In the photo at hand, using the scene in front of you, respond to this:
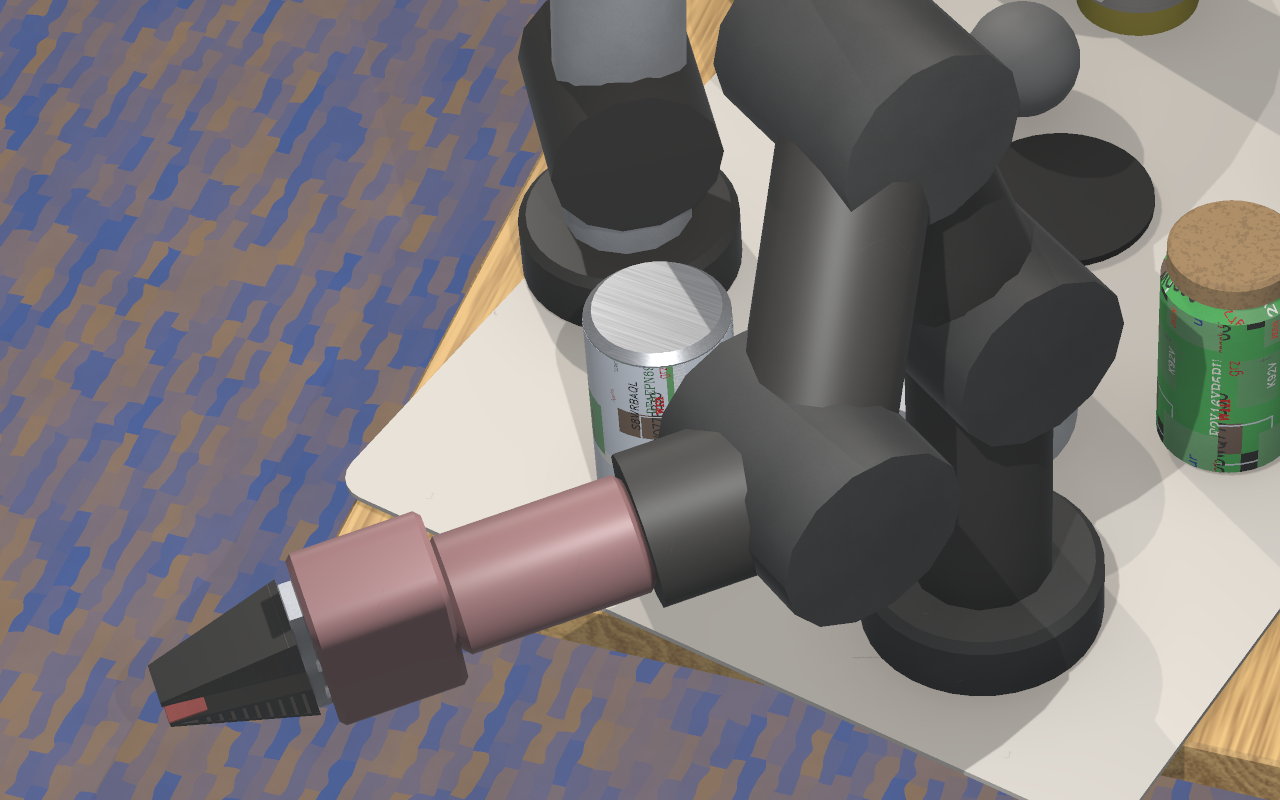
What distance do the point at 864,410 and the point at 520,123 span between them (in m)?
1.597

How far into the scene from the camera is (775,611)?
2.076 meters

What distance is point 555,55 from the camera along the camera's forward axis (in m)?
2.133

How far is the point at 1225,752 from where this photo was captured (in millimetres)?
2008

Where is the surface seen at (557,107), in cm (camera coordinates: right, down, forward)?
(-3.8, -13.4, 213.3)

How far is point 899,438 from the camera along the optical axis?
1773mm

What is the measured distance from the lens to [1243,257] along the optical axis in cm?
204.6

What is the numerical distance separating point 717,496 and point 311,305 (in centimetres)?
148.5

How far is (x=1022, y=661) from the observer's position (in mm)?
2015

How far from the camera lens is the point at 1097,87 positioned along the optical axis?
230.9cm

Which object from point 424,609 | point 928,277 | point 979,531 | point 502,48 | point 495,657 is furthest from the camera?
point 502,48

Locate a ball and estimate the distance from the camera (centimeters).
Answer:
[1032, 52], 225.6 centimeters

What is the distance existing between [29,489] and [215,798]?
31.1 cm

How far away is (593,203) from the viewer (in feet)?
7.049

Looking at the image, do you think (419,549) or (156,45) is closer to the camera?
(419,549)

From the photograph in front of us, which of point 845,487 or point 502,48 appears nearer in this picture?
point 845,487

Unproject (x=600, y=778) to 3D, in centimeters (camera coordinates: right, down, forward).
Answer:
(-2.5, 23.7, 291.9)

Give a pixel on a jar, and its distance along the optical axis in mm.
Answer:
(1221, 338), 2051 mm

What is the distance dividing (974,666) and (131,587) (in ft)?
3.765
